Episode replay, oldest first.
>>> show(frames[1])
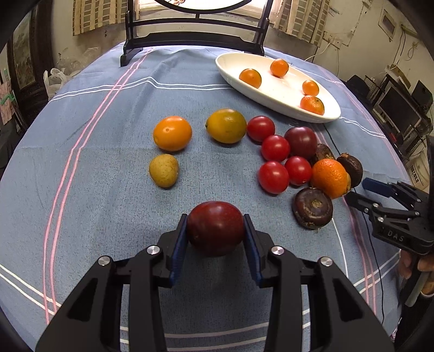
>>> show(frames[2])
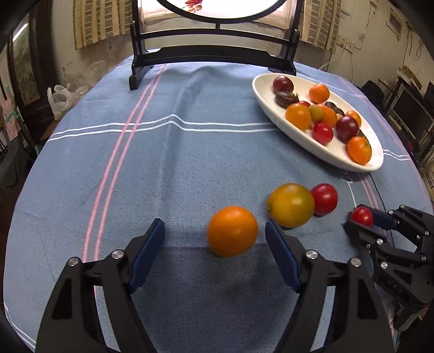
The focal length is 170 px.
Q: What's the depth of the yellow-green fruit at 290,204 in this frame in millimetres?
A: Approx. 116 mm
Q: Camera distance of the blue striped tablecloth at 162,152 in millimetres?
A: Approx. 168 mm
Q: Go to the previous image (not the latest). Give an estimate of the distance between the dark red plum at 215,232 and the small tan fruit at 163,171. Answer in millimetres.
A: Approx. 66 mm
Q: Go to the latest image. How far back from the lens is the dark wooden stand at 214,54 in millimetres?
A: Approx. 294 mm
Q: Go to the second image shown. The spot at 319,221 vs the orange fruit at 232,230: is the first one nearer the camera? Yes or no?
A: No
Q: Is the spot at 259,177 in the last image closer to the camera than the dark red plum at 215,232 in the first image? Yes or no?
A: No
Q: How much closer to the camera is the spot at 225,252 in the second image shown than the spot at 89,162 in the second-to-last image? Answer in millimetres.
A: 37 mm
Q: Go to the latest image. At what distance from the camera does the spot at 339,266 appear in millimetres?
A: Approx. 61 mm
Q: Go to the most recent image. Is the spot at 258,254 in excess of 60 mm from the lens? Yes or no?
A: Yes
